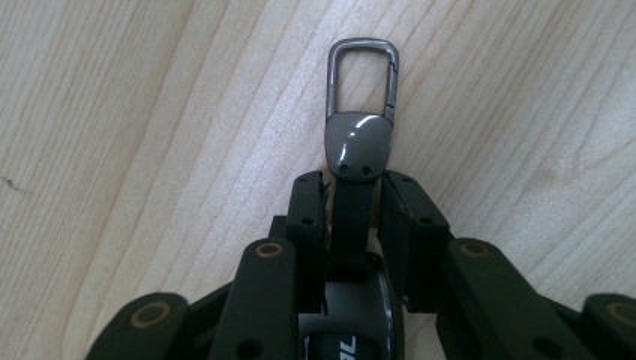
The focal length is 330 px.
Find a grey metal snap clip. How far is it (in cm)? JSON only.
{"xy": [359, 131], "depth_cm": 8.4}
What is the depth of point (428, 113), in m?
0.102
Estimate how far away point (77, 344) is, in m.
0.140
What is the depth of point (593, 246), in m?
0.104
